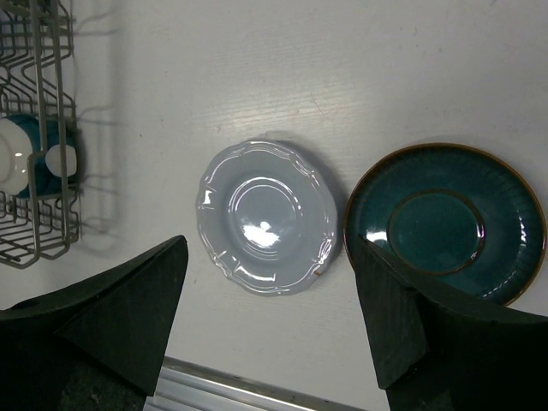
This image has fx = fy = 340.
Suppose the dark teal plate @ [449, 209] and a cup placed at the exact middle of the image trade positions. Which way does the cup travel, left or right?
Answer:
right
If a hook dragged the dish rack @ [37, 235] horizontally until it lined up with the picture's centre, would it move left or right?
Answer:
right
